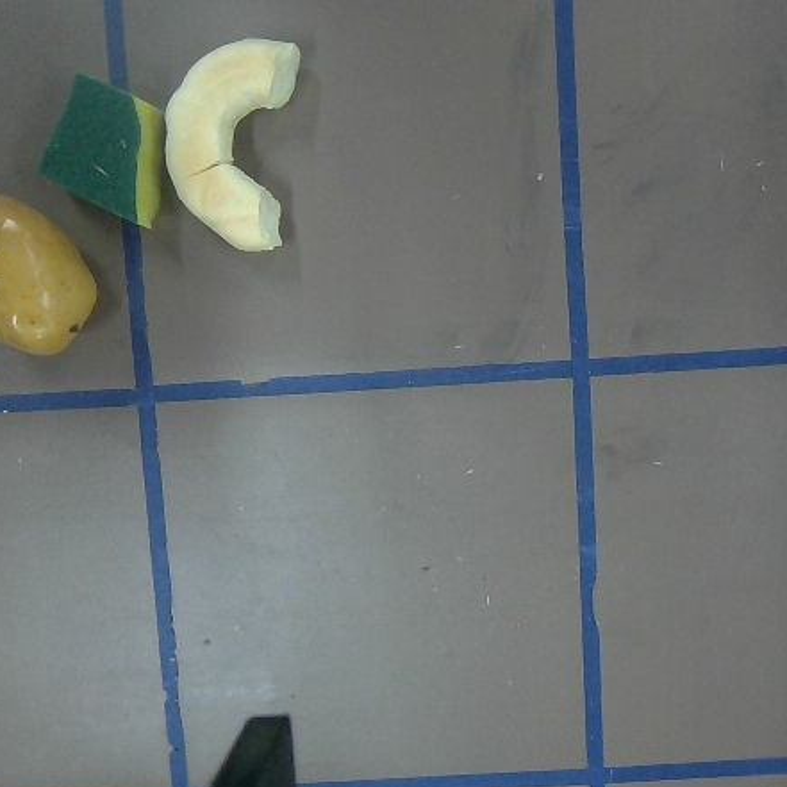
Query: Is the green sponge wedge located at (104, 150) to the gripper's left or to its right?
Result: Hmm, left.
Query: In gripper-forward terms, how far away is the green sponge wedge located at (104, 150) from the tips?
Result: The green sponge wedge located at (104, 150) is 28.2 cm ahead.
